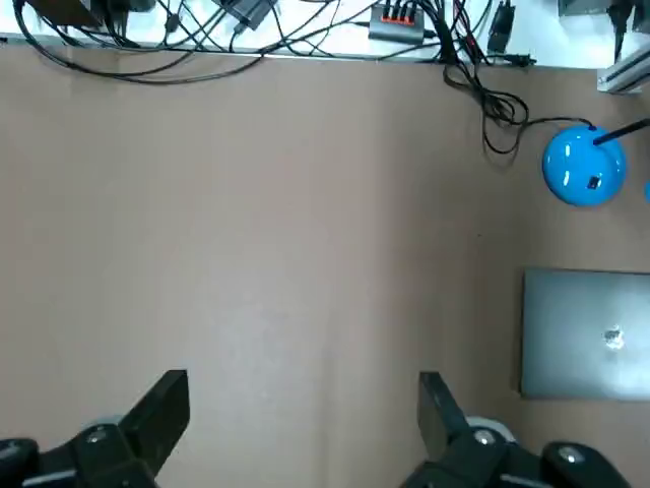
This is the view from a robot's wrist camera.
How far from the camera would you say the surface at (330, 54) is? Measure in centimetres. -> 68.6
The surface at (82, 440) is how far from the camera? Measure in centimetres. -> 9.5
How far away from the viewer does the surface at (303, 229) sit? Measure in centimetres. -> 67.7
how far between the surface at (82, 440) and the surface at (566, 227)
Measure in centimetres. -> 75.7
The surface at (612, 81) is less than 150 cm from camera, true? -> Yes.
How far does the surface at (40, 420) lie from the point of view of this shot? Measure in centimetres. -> 66.6
